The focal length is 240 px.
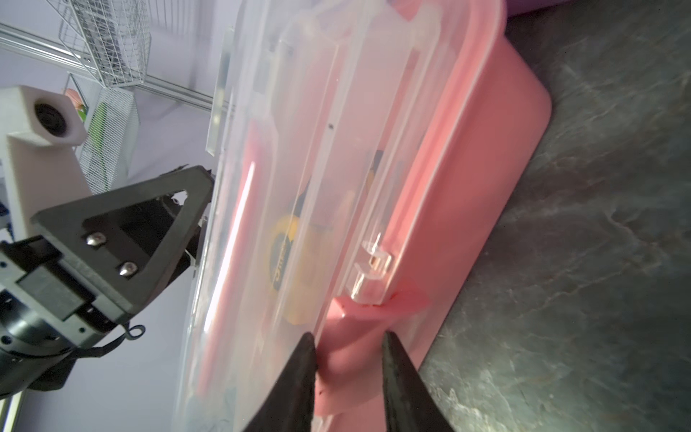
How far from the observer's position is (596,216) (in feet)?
0.316

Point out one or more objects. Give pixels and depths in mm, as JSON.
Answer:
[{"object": "pink latch", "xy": [351, 351], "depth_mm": 85}]

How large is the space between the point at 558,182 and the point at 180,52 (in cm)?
79.8

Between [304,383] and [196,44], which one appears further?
[196,44]

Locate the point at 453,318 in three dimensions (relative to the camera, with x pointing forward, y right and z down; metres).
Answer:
(0.140, 0.062, 0.058)

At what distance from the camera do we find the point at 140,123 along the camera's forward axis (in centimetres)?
65.5

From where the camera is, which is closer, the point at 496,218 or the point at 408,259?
the point at 408,259

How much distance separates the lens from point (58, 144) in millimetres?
142

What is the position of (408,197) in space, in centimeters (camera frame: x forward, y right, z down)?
(8.6, 2.2, -0.5)

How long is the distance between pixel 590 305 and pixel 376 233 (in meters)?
0.088

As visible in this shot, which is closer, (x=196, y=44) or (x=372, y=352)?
(x=372, y=352)

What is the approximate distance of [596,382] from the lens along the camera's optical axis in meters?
0.091

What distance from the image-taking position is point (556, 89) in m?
0.112

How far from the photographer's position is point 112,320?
11.9 cm

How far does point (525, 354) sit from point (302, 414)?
0.333ft

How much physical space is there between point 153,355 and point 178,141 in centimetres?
51.4

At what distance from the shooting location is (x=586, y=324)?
95 mm

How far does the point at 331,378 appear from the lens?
0.285 feet
